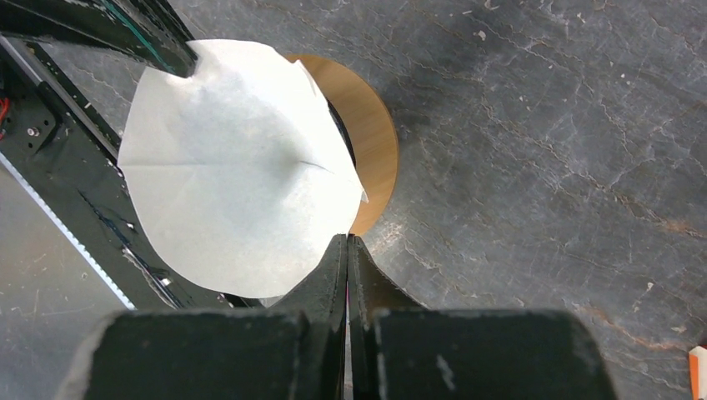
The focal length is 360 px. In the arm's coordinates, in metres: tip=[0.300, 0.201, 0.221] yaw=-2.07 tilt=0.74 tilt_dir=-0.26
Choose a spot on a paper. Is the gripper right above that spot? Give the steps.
Paper: pixel (234, 160)
Going straight down, the gripper lands at: (372, 212)
Gap right in the image ~ -0.062 m
Gap up in the image ~ 0.033 m
Image right, in the arm's axes = (cos(yaw), sin(yaw)) = (cos(-2.07), sin(-2.07)) = (-0.479, -0.878)
Image up, in the arm's axes = (-sin(yaw), cos(yaw)) = (0.878, -0.479)
Move = gap right * image right + gap up * image up = -0.062 * (-0.479, -0.878) + 0.033 * (0.878, -0.479) = (0.059, 0.039) m
Goal = tip + move = (0.300, 0.201) + (0.059, 0.039) = (0.359, 0.240) m
Length of the move = sqrt(0.059**2 + 0.039**2) = 0.071 m
Lined up (within 0.02 m)? 0.071 >= 0.02, so no
